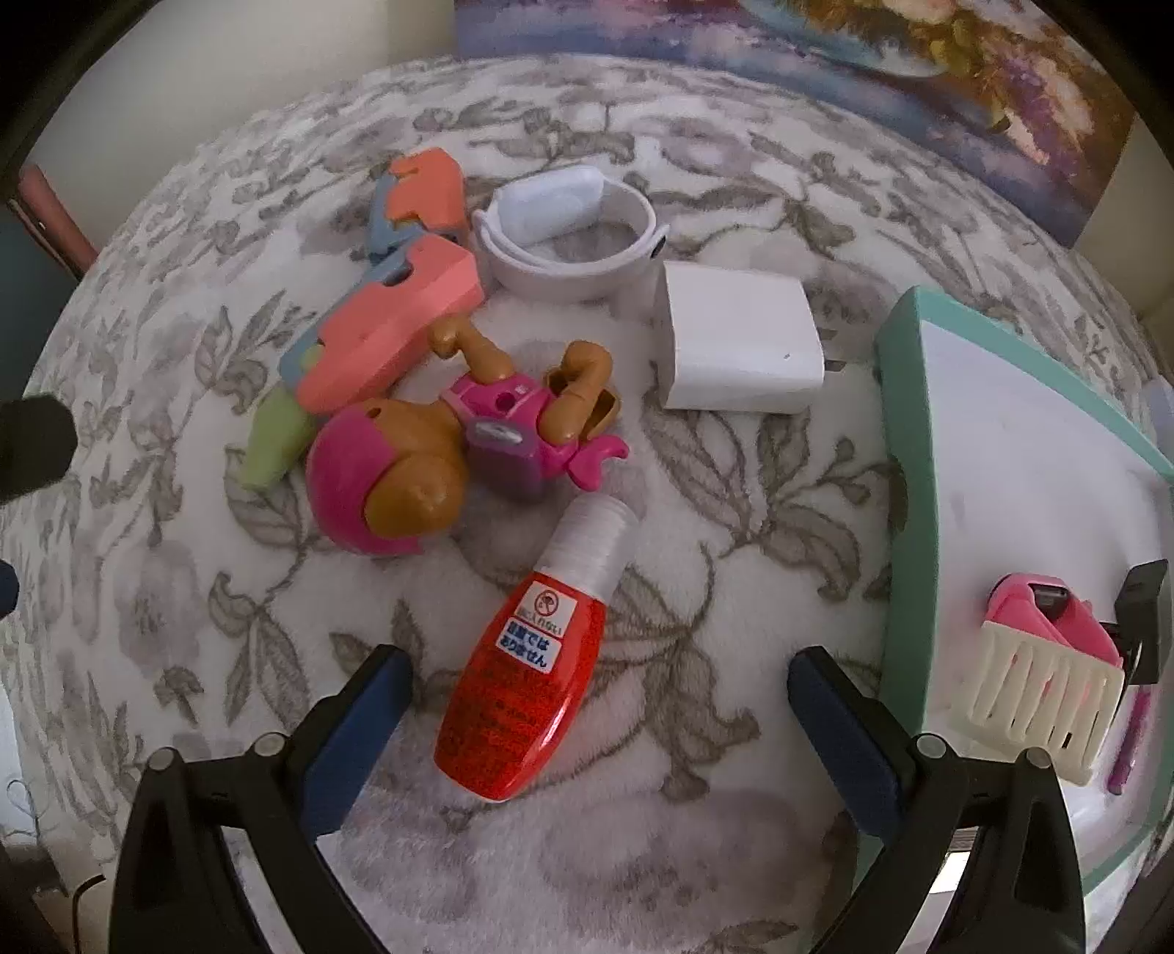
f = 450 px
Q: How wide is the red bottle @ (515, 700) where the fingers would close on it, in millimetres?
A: Looks like 24 millimetres.
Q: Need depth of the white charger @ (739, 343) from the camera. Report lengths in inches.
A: 4.0 inches or so.
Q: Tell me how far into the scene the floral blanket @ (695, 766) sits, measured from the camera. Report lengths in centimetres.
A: About 10.0 centimetres from the camera.
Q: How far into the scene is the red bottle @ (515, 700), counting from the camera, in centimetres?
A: Roughly 8.9 centimetres from the viewpoint.
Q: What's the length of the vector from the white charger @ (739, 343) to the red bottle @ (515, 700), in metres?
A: Best guess: 0.098 metres.
